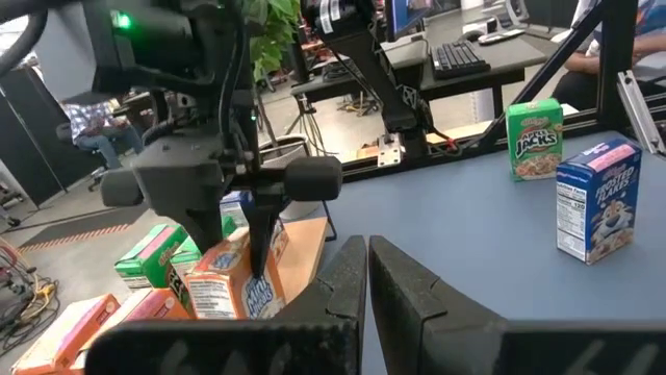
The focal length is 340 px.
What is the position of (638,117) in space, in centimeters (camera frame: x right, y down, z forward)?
(49.6, -12.0, 54.6)

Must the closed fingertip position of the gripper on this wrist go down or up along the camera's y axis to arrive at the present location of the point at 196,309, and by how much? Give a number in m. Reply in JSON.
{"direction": "down", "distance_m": 0.075}

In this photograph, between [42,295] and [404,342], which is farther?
[42,295]

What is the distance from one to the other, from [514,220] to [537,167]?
4.75 inches

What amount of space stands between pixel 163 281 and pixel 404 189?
0.438 m

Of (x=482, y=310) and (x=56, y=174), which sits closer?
(x=482, y=310)

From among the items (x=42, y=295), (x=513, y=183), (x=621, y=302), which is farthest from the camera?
(x=42, y=295)

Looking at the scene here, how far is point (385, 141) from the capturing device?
81.8cm

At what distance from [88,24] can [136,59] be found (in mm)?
26

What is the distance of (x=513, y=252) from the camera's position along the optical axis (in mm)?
434

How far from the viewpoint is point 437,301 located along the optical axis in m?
0.064

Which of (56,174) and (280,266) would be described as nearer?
(280,266)

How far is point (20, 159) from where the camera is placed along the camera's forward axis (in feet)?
12.670

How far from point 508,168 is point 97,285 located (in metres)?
2.644

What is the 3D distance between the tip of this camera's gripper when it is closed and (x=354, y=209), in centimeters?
52.8

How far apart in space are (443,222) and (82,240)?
3526 mm

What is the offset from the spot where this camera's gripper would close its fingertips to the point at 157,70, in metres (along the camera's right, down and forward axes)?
(-0.116, -0.091, 0.090)

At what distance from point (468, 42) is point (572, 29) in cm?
71.0

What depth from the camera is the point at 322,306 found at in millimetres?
62

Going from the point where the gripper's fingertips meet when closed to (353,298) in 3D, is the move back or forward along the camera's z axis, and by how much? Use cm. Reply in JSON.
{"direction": "back", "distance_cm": 4.5}

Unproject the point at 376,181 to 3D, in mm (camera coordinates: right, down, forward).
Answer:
(85, -19, 708)

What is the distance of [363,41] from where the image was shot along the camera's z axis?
466 millimetres

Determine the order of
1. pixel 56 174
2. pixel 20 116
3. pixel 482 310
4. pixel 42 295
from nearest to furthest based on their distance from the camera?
1. pixel 482 310
2. pixel 42 295
3. pixel 20 116
4. pixel 56 174

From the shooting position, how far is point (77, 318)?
0.964 feet

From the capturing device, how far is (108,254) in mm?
2628

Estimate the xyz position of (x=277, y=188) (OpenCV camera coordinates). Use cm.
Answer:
(-4.6, -0.2, 26.4)

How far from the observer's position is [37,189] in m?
4.014
